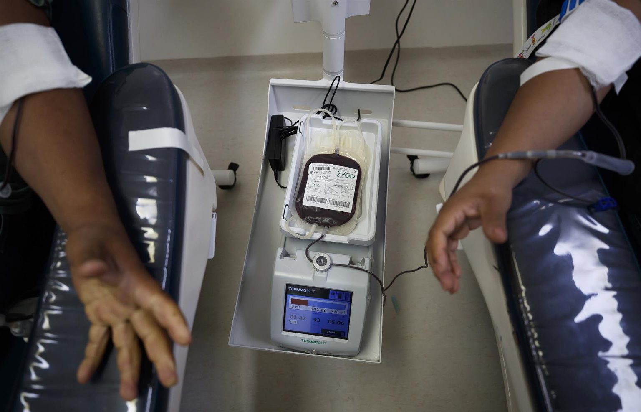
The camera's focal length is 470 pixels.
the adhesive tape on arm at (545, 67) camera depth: 67.5 cm
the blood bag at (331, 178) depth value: 86.1 cm
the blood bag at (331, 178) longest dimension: 22.2 cm
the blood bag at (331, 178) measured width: 11.8 cm
